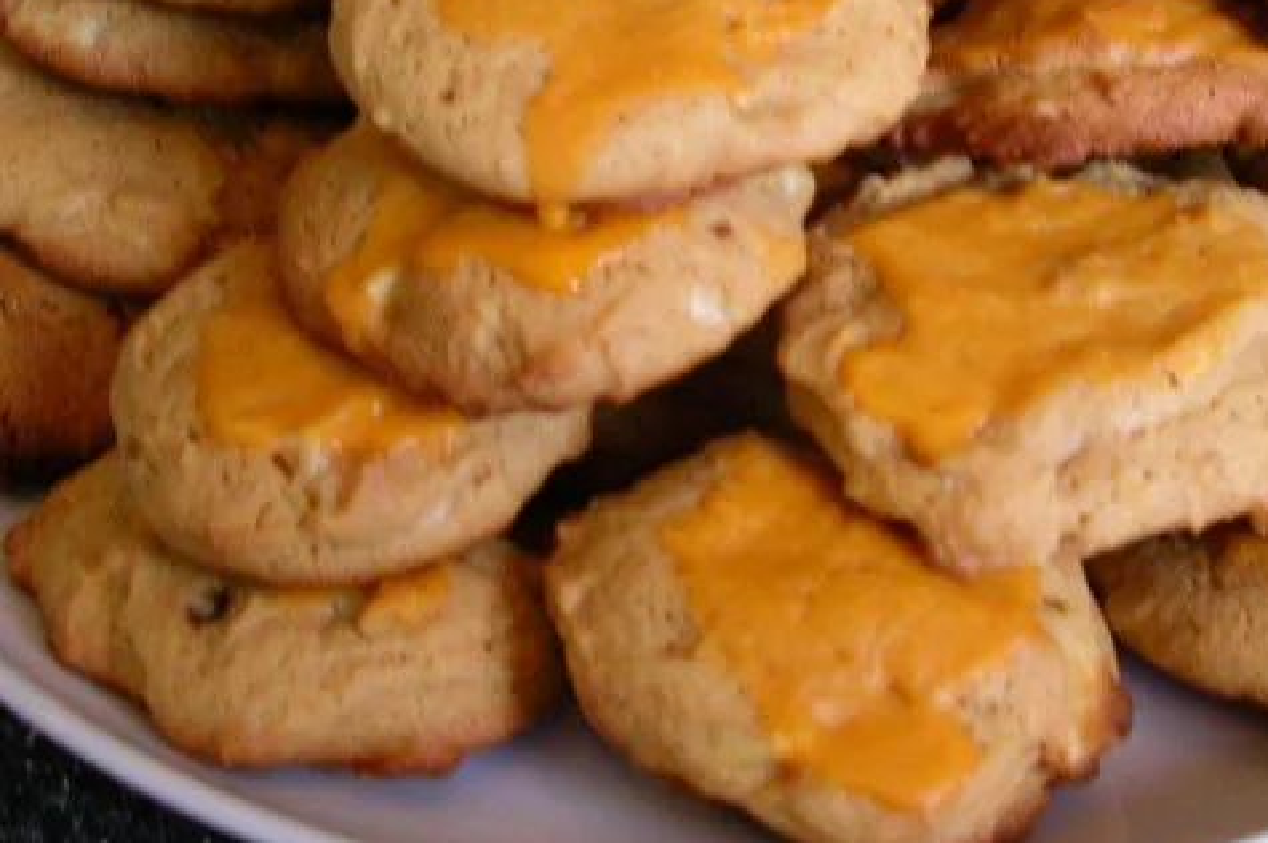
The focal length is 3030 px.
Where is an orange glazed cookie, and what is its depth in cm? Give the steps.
Pixel: (620, 20)
Edges: (337, 9), (924, 36)
Size in pixels = sqrt((924 - 337)^2 + (36 - 9)^2) = 588 px
Real size: about 6.8 cm
Distance = focal length * real size / size in pixels = 3030 * 6.8 / 588 = 35.0 cm
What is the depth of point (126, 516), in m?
0.36
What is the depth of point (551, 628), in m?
0.35
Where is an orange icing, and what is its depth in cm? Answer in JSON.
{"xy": [1047, 302], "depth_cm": 34.8}
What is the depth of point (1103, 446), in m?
0.34
